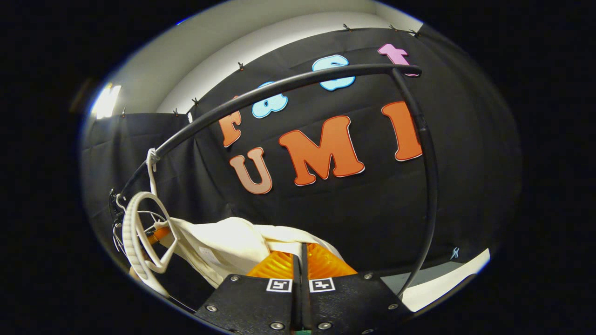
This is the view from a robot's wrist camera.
the spot at column 222, row 194 depth from viewpoint:
105.6 cm
the spot at column 240, row 201 depth (from camera):
98.2 cm
closest between the spot at column 372, row 199 and the spot at column 260, row 203:
the spot at column 372, row 199
more distant of the spot at column 252, row 153 / the spot at column 373, row 92:
the spot at column 252, row 153
depth of the spot at column 375, row 197:
64.0 cm
the spot at column 222, row 194 to the spot at column 375, row 197 straight line:
106.7 cm
